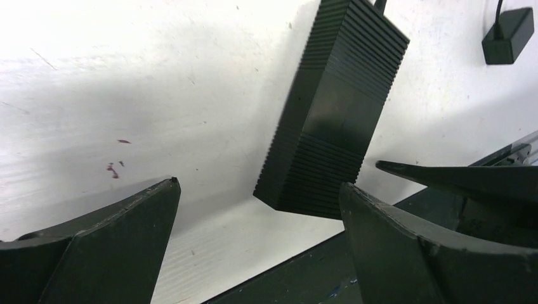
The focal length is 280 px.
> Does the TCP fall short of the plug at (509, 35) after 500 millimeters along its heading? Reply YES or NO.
NO
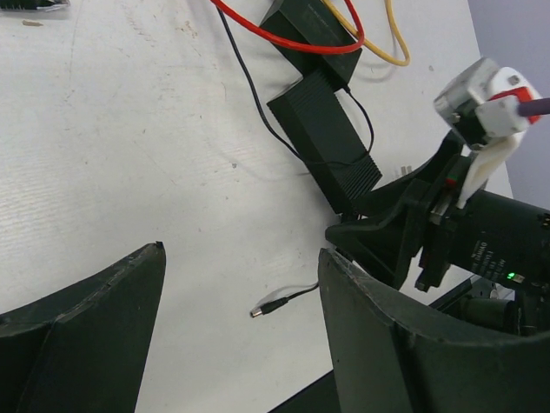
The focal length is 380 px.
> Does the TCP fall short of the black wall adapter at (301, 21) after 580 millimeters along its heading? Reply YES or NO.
NO
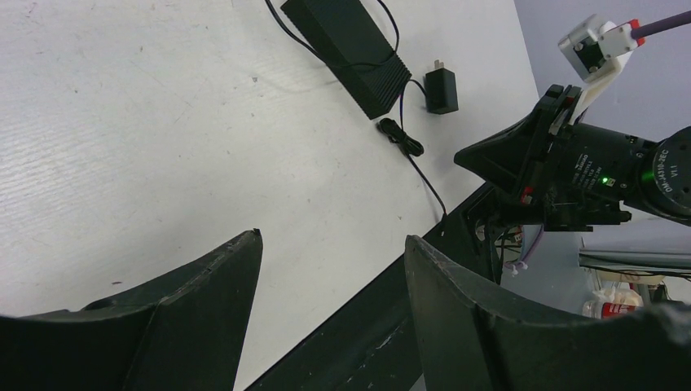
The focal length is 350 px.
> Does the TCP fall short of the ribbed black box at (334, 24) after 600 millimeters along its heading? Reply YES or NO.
NO
